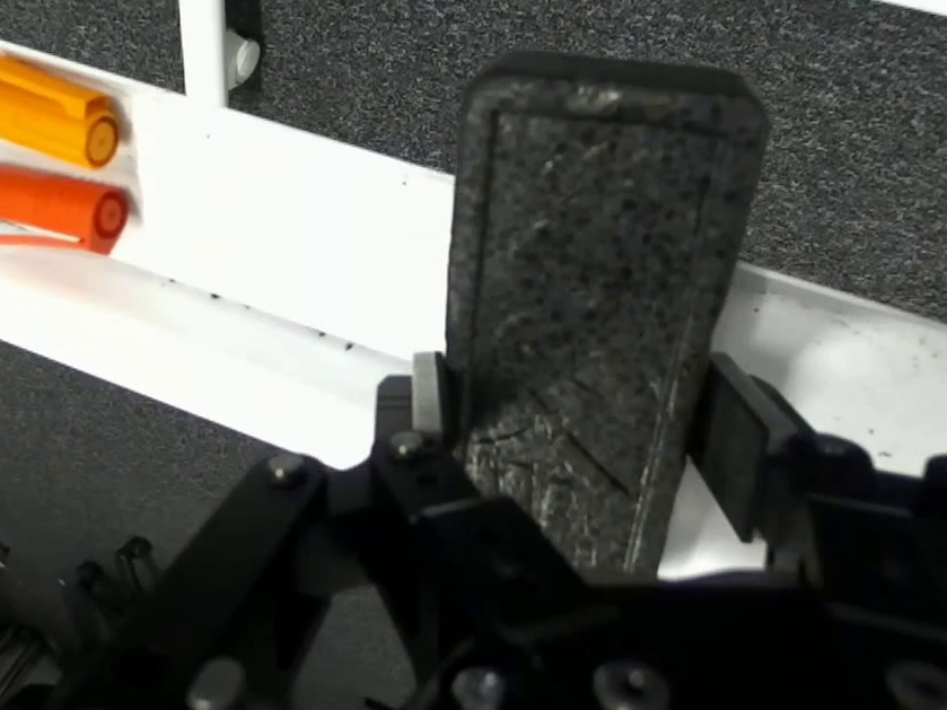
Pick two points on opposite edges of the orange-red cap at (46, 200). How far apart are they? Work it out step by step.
Actual span ≈ 2.0 cm
Edge pixels: (43, 245), (49, 173)
Span in pixels = √((49 − 43)² + (245 − 173)²) = 72 px
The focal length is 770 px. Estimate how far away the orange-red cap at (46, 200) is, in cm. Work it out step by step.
Depth = focal length × actual span ÷ span in pixels = 770 × 2.0 ÷ 72 = 21.4 cm
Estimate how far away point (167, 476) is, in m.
1.872
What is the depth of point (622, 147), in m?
0.131
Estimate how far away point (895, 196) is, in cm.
90.4
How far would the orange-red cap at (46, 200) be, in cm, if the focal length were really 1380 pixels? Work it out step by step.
Depth = focal length × actual span ÷ span in pixels = 1380 × 2.0 ÷ 72 = 38.3 cm
